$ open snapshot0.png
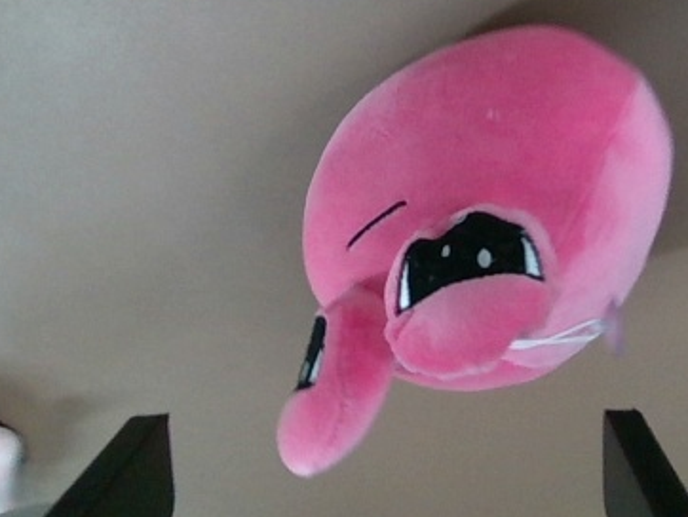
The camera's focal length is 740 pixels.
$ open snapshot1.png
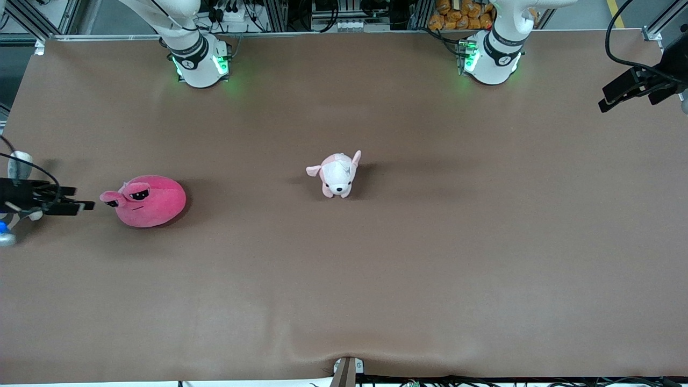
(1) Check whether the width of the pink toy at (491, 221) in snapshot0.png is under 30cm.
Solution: yes
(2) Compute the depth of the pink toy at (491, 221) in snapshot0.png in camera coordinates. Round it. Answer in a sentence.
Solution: The depth is 25cm.
